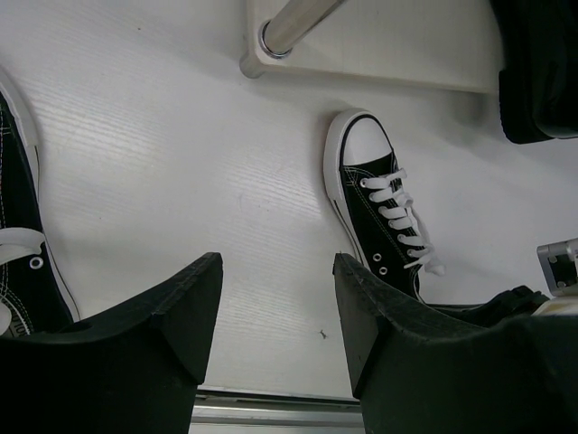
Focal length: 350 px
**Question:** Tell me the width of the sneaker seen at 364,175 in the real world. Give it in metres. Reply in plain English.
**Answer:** The width of the sneaker seen at 364,175 is 0.074 m.

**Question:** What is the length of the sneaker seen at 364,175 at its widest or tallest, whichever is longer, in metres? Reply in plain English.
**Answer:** The actual length of the sneaker seen at 364,175 is close to 0.218 m.

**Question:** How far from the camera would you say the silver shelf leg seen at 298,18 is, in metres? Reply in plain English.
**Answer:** The camera is separated from the silver shelf leg seen at 298,18 by 0.228 m.

